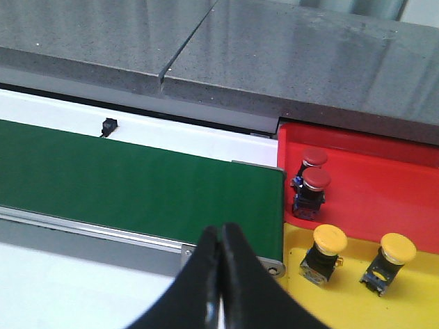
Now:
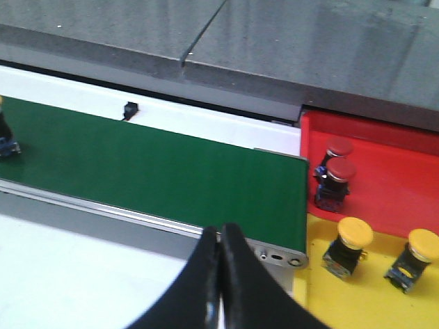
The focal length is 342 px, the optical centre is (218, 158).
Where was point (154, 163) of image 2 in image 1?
[132, 178]
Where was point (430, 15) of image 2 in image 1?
[401, 29]
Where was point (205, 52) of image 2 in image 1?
[184, 68]
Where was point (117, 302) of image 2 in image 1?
[96, 320]
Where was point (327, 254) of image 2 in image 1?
[304, 261]
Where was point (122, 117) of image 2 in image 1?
[101, 134]
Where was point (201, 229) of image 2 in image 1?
[182, 242]
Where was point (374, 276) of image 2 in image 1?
[350, 281]
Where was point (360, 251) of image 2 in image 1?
[336, 257]
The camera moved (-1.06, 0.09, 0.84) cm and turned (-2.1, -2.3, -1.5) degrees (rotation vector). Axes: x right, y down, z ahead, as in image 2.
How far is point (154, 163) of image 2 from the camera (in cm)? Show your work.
In image 1: (132, 178)
Lens distortion: small
Without the rotation = (132, 178) rotated by (2.1, 2.3, 1.5) degrees = (146, 163)
Shift in x = 146 - 154 = -8 px, too small to triangulate
Estimated depth ≈ 43.5 cm
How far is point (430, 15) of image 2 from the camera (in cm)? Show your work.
In image 1: (401, 29)
Lens distortion: small
Without the rotation = (401, 29) rotated by (2.1, 2.3, 1.5) degrees = (426, 17)
Shift in x = 426 - 430 = -4 px, too small to triangulate
Estimated depth ≈ 94.7 cm
